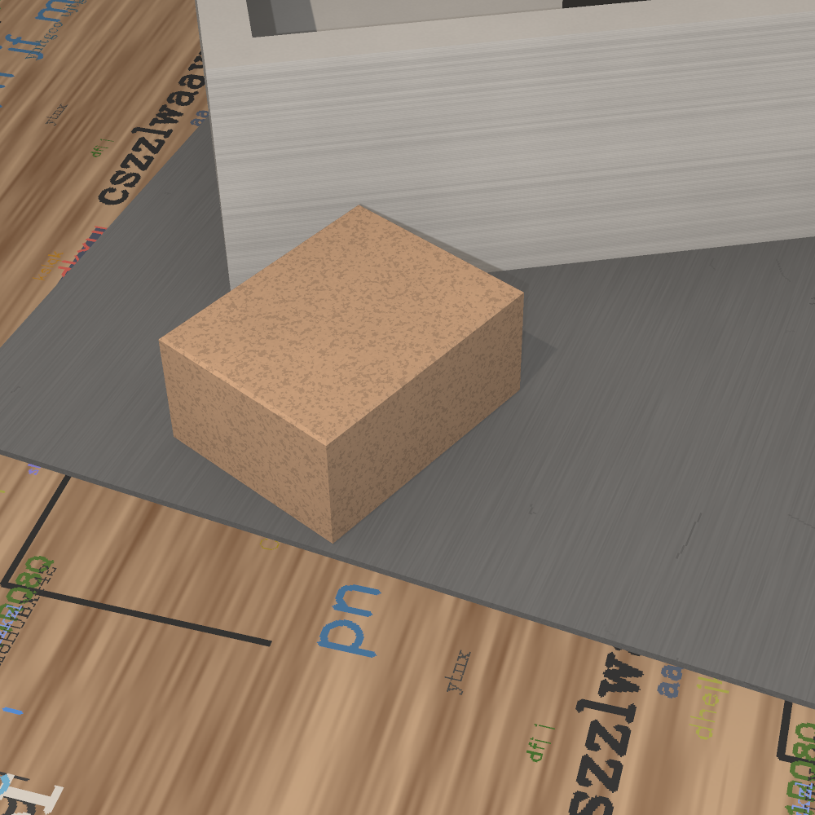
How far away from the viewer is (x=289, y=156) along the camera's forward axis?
0.435 meters

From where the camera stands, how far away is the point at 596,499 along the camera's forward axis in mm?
408

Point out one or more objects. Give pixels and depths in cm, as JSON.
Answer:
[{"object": "box", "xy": [343, 368], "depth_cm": 39.2}]

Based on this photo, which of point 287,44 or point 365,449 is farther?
point 287,44

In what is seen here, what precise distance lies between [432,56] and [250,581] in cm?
14.0

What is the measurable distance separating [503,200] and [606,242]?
36mm

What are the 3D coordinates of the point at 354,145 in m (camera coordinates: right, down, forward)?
(-0.014, -0.069, 0.436)

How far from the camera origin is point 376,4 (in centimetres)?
57.6

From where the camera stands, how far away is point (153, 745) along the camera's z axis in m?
0.359

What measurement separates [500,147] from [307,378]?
9.6cm

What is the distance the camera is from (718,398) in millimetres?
433

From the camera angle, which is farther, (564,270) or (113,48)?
(113,48)

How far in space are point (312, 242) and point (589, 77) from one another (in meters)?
0.084

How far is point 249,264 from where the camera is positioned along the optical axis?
45.7cm

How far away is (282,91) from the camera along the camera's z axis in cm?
42.1

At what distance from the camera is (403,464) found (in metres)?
0.406

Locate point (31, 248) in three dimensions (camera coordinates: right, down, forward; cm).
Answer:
(-11.0, -4.7, 48.7)

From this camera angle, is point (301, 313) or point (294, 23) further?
point (294, 23)
